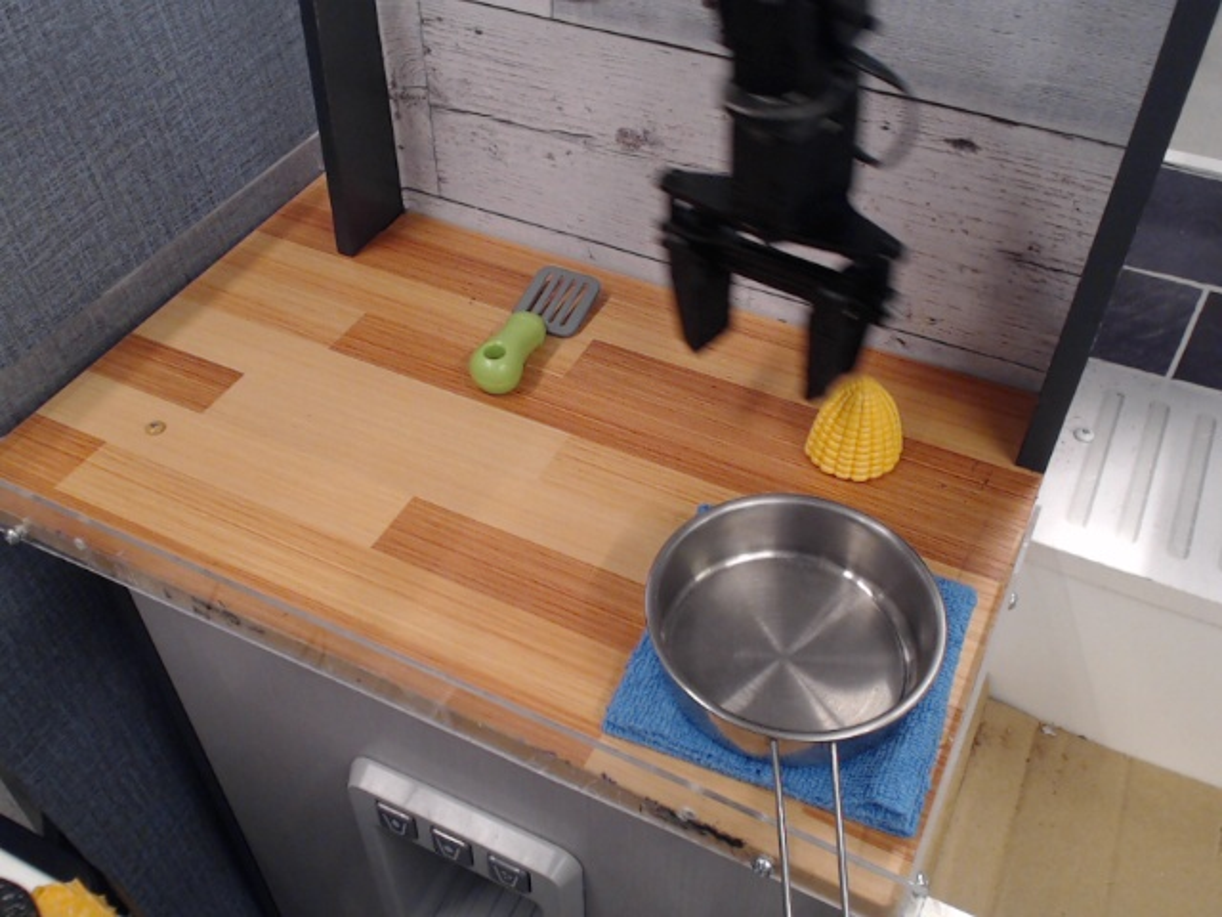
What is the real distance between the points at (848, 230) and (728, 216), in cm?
4.5
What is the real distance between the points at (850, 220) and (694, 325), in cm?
7.9
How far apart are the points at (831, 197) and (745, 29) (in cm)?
7.4
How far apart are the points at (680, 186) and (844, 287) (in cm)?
8.0
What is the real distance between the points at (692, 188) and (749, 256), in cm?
3.5
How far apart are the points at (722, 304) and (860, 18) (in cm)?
13.1
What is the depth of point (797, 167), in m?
0.399
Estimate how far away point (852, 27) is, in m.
0.379
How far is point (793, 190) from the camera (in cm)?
40.4
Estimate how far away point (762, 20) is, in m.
0.376
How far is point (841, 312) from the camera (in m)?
0.412
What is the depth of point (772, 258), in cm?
43.6
